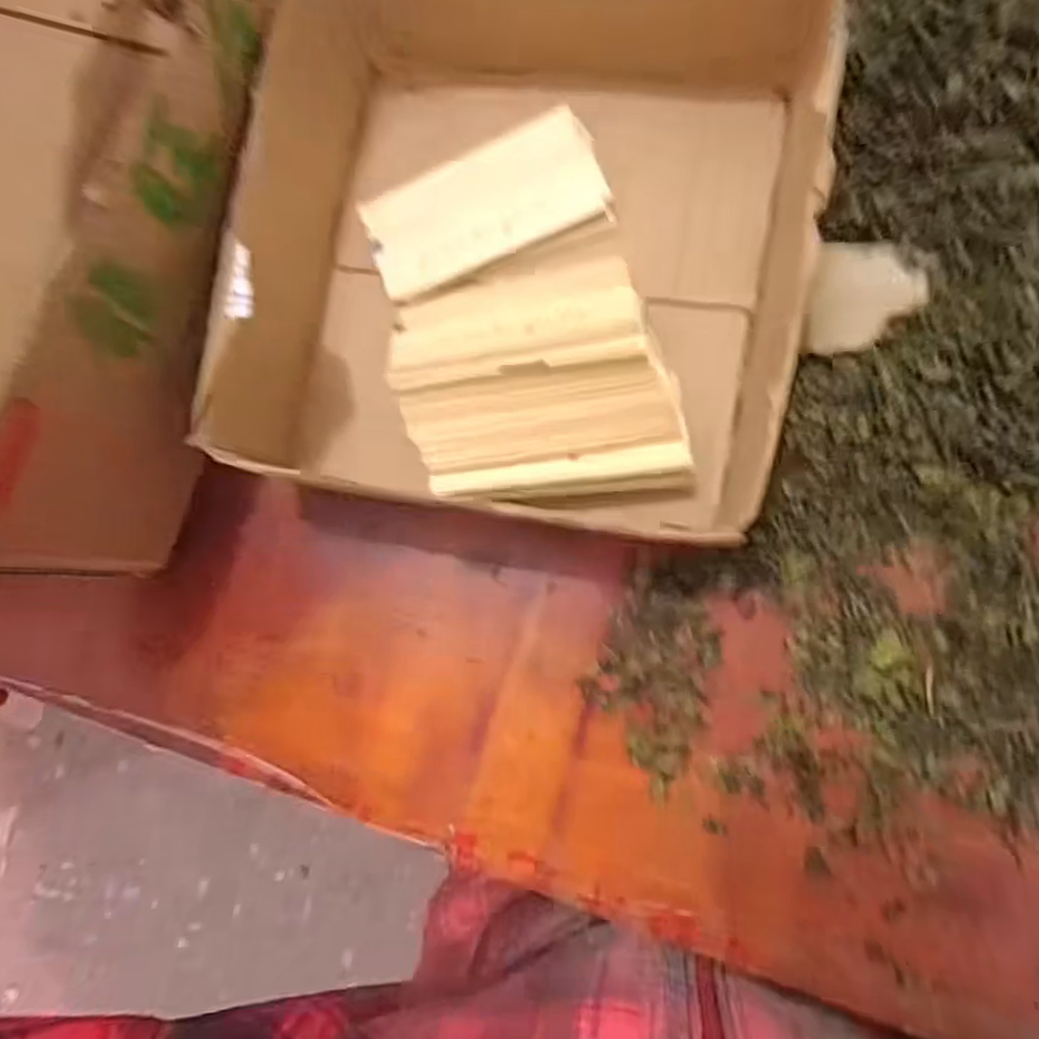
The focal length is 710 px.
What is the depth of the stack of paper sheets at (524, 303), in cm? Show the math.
Opposite edges: (541, 113), (670, 490)
Physical size ≈ 18.4 cm
Apparent size = √((670 - 541)² + (490 - 113)²) = 398 px
Distance from the camera = focal length · physical size / apparent size = 710 · 18.4 / 398 = 32.8 cm
